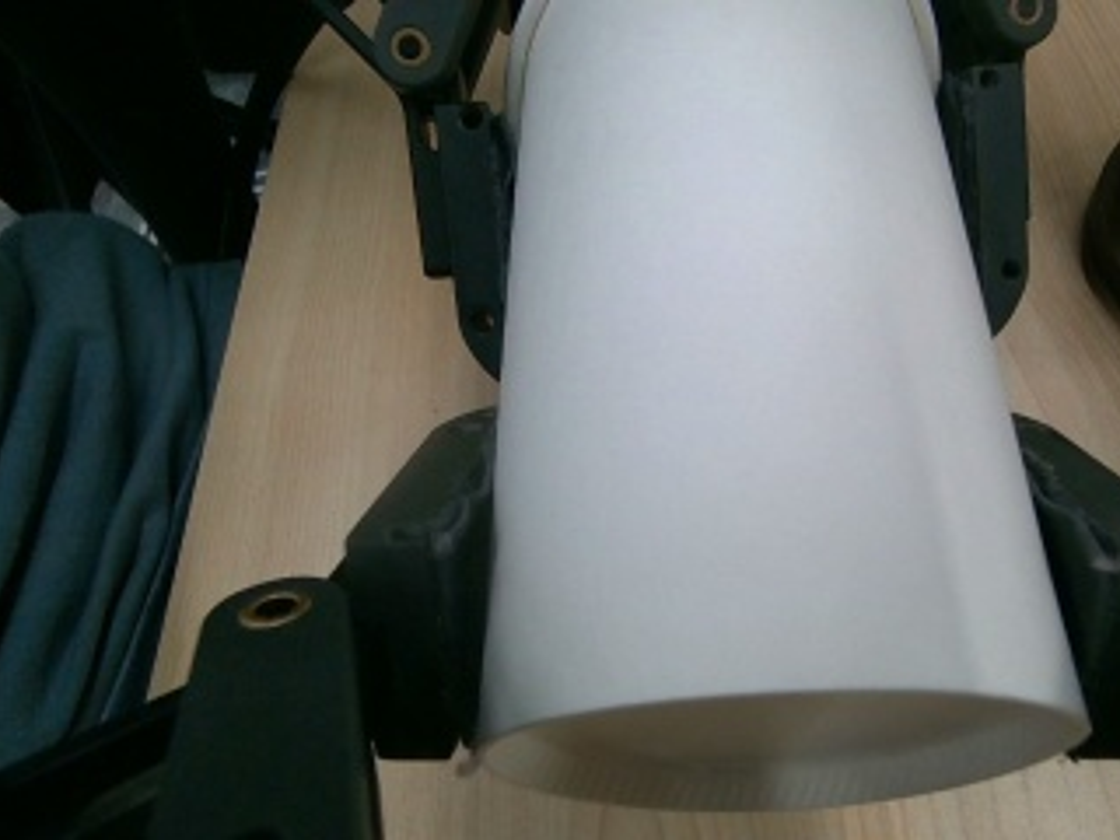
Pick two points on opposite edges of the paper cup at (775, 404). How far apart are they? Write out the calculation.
Physical span ≈ 4.8 cm
Edges: (502, 404), (1006, 404)
Span in pixels = 1006 - 502 = 504 px
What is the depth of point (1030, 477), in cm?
7.8
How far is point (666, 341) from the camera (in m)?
0.065
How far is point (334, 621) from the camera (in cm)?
6.1
